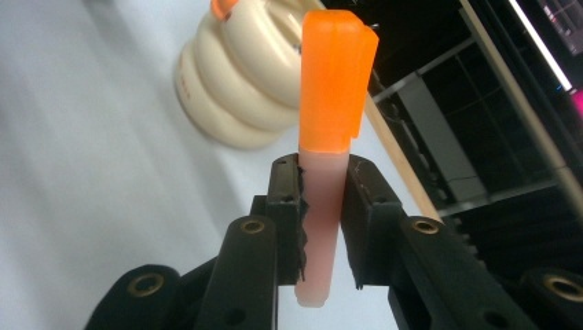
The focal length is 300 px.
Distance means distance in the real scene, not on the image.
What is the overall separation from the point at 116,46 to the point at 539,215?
2.184 metres

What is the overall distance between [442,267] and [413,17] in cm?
186.3

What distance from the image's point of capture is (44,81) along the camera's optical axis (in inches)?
6.65

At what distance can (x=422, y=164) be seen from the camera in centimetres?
212.0

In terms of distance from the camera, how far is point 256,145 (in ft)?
0.768

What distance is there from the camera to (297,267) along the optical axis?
0.081m

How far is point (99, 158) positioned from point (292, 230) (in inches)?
5.87

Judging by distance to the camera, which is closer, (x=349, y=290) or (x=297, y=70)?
(x=297, y=70)

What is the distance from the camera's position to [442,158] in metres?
1.674

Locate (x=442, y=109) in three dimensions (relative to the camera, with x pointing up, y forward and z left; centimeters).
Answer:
(29.2, 157.4, -79.8)

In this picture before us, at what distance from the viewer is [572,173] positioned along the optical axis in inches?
37.77

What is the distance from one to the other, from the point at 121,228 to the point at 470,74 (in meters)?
1.672

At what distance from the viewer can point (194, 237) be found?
0.192 metres

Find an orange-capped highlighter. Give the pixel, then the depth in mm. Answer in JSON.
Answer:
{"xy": [329, 138], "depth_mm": 87}

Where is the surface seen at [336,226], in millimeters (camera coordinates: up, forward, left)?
(-21, 102, -15)

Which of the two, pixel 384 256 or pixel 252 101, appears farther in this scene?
pixel 252 101

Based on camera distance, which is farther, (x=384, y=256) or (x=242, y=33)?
(x=242, y=33)

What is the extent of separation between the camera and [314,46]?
73 millimetres
